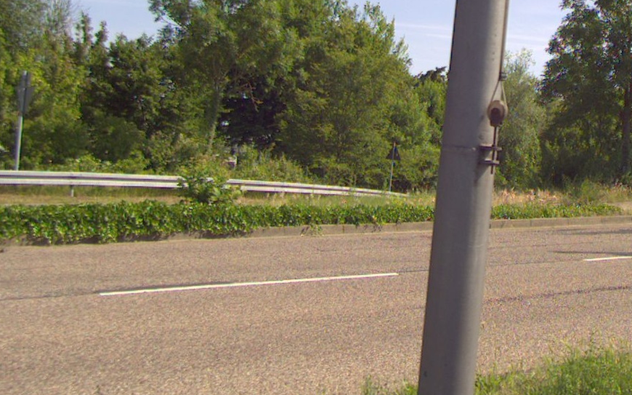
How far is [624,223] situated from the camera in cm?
1369

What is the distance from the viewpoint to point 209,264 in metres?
8.24

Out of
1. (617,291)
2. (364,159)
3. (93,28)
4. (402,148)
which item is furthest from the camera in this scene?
(402,148)

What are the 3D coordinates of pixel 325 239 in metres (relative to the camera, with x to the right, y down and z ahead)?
(0.15, 0.59, 10.56)

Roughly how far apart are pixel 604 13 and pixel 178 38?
13308mm

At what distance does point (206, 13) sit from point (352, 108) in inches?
489

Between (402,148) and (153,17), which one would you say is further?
(402,148)

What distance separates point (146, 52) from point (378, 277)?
2183 centimetres

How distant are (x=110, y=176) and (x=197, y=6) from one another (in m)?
5.33

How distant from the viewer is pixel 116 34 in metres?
27.5

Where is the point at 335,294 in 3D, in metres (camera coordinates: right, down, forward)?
(0.19, 0.86, 6.72)

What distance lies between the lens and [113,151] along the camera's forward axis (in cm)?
2171

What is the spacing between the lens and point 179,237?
33.9 ft

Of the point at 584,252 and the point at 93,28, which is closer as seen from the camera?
the point at 584,252

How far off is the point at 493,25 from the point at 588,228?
11.4 m

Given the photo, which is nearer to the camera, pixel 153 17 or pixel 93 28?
pixel 153 17

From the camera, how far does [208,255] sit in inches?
354

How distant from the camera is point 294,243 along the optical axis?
10.1 m

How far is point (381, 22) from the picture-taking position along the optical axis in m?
57.4

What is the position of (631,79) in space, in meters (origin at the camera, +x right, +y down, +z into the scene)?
(8.91, -3.18, 19.25)

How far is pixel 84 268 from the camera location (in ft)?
26.2

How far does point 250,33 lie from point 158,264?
16.7m

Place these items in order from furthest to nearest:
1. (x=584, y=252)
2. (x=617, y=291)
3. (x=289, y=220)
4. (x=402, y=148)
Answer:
(x=402, y=148) > (x=289, y=220) > (x=584, y=252) > (x=617, y=291)
